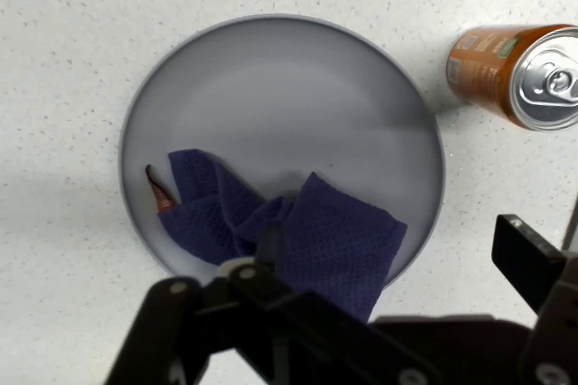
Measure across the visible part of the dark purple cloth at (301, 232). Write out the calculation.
Real size ≈ 18.8 cm
Edge pixels: (176, 185), (389, 266)
Size in the image = √((389 − 176)² + (266 − 185)²) = 228 px
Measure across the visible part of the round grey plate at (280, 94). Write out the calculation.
Real size ≈ 25.5 cm
Edge pixels: (120, 149), (442, 149)
Size in the image = 442 − 120 = 322 px
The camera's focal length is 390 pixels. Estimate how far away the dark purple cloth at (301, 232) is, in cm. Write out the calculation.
Distance = focal length × real size ÷ size in the image = 390 × 18.8 ÷ 228 = 32.2 cm
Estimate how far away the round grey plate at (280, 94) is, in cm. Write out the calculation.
Distance = focal length × real size ÷ size in the image = 390 × 25.5 ÷ 322 = 30.9 cm
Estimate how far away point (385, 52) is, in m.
0.281
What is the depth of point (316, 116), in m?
0.311
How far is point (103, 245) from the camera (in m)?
0.358
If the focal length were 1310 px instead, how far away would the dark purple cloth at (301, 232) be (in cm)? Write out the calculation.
Distance = focal length × real size ÷ size in the image = 1310 × 18.8 ÷ 228 = 108.0 cm
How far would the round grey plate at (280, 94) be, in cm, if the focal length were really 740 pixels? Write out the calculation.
Distance = focal length × real size ÷ size in the image = 740 × 25.5 ÷ 322 = 58.6 cm
